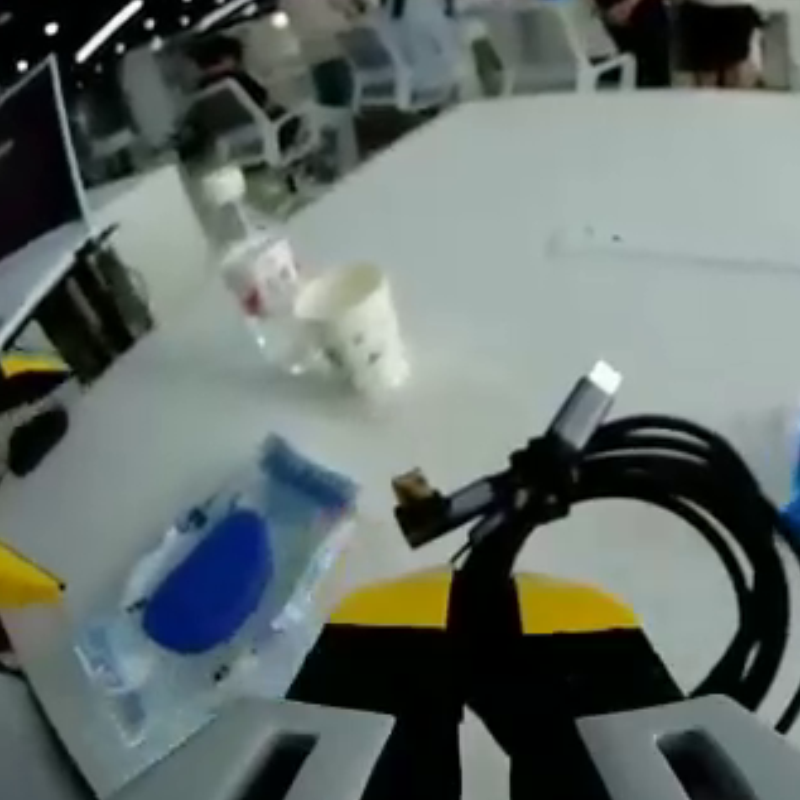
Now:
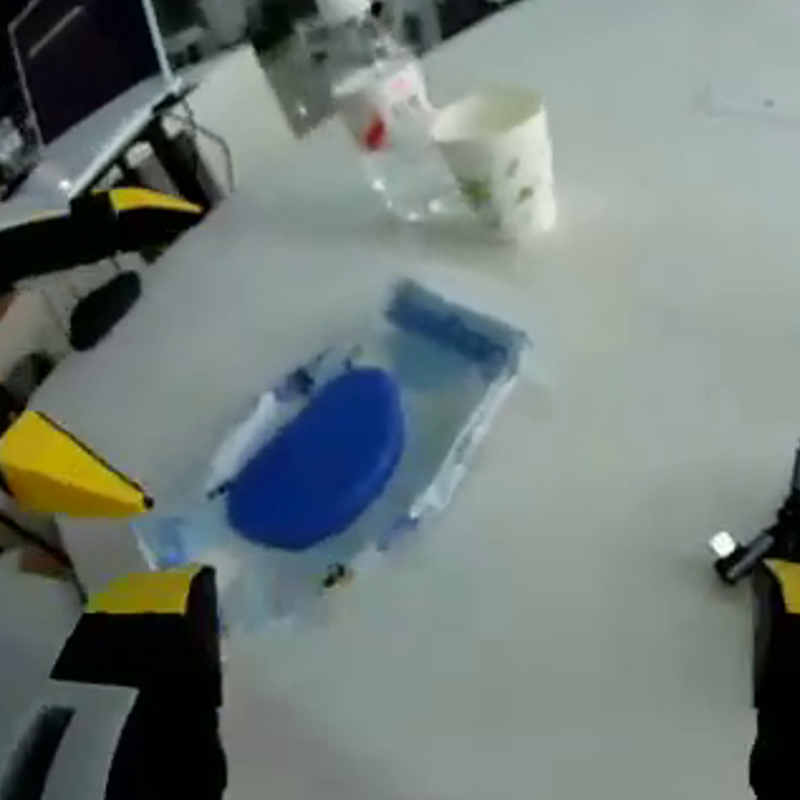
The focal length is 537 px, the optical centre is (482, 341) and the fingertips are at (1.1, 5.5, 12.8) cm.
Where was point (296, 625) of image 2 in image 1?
[194, 711]
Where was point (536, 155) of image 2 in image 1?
[380, 325]
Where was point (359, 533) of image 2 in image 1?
[238, 641]
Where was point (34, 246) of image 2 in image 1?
out of view
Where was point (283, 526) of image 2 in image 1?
[183, 635]
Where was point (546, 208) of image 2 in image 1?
[396, 365]
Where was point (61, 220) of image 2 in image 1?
out of view
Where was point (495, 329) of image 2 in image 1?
[339, 482]
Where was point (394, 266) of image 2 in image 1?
[274, 416]
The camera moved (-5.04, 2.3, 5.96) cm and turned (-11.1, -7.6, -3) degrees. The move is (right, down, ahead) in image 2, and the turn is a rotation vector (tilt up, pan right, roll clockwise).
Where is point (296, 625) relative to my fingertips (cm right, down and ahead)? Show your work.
Same point in image 1: (194, 711)
Lens distortion: too large to triangulate
Estimated depth: about 19.7 cm
Right of the camera: about -8.0 cm
Down from the camera: about 12.2 cm
From the fingertips = (right, down, depth) - fingertips = (-8.0, 12.2, 19.7) - (1.1, 5.5, 12.8) = (-9.1, 6.7, 6.9) cm
Between the fingers? no
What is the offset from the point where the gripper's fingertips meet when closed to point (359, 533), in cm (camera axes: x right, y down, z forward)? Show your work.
Same point in image 1: (238, 641)
Lens distortion: too large to triangulate
Estimated depth: about 21.1 cm
Right of the camera: about -5.1 cm
Down from the camera: about 8.1 cm
From the fingertips = (right, down, depth) - fingertips = (-5.1, 8.1, 21.1) - (1.1, 5.5, 12.8) = (-6.2, 2.6, 8.3) cm
Between the fingers? no
